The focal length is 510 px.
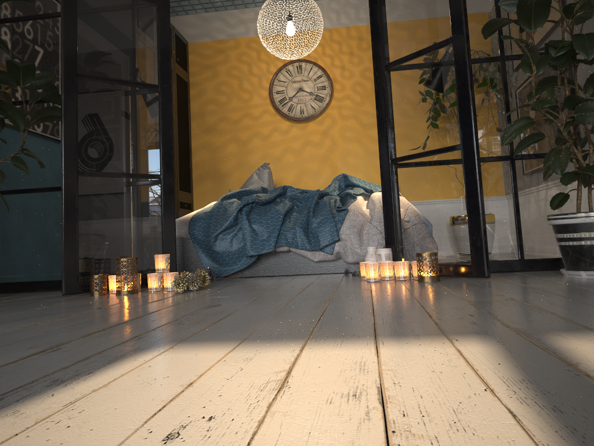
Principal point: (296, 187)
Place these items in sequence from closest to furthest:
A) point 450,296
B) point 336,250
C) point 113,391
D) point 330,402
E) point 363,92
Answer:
1. point 330,402
2. point 113,391
3. point 450,296
4. point 336,250
5. point 363,92

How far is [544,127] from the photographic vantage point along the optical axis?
2895 mm

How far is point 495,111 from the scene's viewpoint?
116 inches

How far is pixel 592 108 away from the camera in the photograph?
7.33 feet

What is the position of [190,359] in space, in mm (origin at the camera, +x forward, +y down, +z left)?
(1049, 350, 218)

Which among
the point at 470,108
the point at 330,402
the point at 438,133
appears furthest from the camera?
the point at 438,133

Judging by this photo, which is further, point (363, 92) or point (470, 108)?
point (363, 92)

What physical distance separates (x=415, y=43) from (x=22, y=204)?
260 centimetres

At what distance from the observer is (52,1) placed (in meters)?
3.38

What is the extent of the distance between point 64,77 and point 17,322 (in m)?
1.53

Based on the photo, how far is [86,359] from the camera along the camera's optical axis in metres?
1.10

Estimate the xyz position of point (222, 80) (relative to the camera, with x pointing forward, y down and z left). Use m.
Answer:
(5.98, -1.25, 0.87)

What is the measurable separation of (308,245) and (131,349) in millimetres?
2201

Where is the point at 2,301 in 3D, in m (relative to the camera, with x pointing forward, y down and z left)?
(2.66, 0.59, 1.53)

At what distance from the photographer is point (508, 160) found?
290 cm

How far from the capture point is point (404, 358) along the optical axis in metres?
0.96

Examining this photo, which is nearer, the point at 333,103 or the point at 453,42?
the point at 453,42

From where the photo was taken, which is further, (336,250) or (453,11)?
(336,250)

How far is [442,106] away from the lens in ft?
8.77

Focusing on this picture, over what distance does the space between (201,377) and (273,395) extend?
0.18 metres

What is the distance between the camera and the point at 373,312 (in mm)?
1587

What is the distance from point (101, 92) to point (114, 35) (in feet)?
1.19

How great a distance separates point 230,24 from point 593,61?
449 cm
